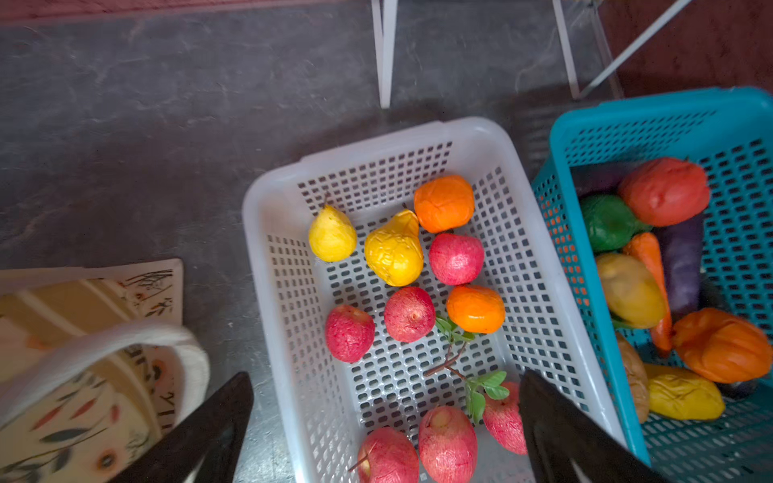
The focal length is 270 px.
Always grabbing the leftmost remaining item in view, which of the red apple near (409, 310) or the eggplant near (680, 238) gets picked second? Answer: the eggplant
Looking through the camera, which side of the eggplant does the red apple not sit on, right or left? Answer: right
